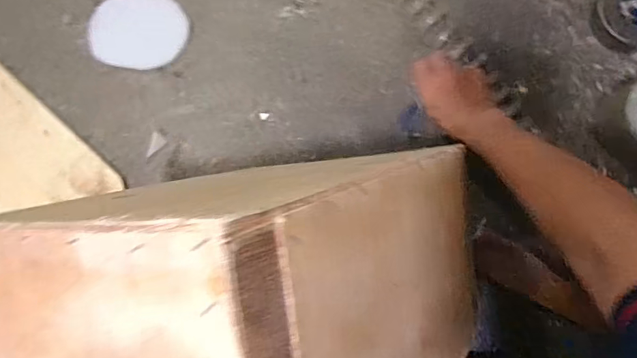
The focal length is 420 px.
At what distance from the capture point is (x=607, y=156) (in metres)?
0.58

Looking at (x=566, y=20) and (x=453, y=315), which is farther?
(x=566, y=20)

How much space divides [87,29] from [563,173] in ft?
2.40

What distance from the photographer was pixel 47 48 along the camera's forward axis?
2.364 ft

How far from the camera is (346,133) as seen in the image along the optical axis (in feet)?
2.10

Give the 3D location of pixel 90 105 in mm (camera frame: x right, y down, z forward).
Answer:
(-374, -119, 698)

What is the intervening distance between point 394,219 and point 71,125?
0.63 m

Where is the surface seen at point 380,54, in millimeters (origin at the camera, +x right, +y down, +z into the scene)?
(94, -187, 638)

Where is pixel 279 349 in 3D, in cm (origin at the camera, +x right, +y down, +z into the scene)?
(-1.6, 6.9, 16.6)

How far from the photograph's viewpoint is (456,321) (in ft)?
1.24

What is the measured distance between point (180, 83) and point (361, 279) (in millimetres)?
548

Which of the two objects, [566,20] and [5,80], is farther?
[5,80]

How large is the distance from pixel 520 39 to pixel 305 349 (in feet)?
1.97

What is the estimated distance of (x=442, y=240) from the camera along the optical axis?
1.168 feet

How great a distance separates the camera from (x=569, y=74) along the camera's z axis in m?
0.60

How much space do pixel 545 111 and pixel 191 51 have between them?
1.793ft

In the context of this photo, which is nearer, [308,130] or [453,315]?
[453,315]

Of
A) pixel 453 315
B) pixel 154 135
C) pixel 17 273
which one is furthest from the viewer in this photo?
pixel 154 135

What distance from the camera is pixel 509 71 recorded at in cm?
61.6

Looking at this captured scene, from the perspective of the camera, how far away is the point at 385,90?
635 mm

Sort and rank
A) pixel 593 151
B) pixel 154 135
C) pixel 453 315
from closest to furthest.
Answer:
pixel 453 315, pixel 593 151, pixel 154 135

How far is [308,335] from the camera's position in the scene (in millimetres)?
181

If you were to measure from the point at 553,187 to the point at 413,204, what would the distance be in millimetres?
139
